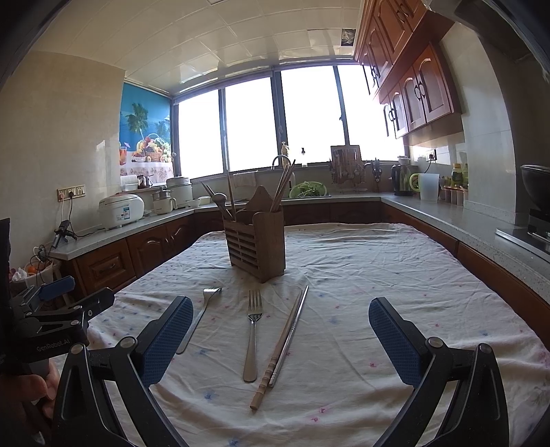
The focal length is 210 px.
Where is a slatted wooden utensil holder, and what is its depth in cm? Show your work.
Pixel: (256, 246)
Endpoints: (253, 215), (261, 282)
Span in pixels = √((261 − 253)² + (282 − 215)²) = 67 px
Actual span ≈ 13.1 cm
Depth = focal length × actual span / span in pixels = 210 × 13.1 / 67 = 41.1 cm
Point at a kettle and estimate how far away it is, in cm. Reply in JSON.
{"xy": [399, 171], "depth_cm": 126.6}
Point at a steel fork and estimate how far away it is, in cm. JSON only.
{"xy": [254, 297], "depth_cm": 35.2}
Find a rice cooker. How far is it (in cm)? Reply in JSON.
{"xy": [119, 210], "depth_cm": 109.0}
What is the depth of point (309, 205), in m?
1.422
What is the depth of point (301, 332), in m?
0.257
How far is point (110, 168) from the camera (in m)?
1.257
